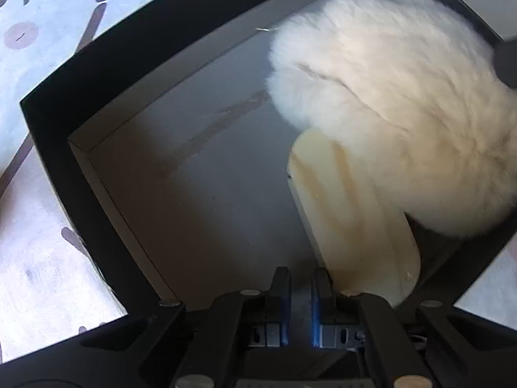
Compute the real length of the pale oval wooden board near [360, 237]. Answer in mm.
87 mm
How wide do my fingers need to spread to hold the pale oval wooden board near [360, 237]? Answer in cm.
3.6 cm
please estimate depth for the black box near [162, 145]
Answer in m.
0.194 m
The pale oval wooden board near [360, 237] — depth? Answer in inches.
6.0 in
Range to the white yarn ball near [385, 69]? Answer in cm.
14.1 cm
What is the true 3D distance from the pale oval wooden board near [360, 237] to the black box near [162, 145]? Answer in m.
0.118 m
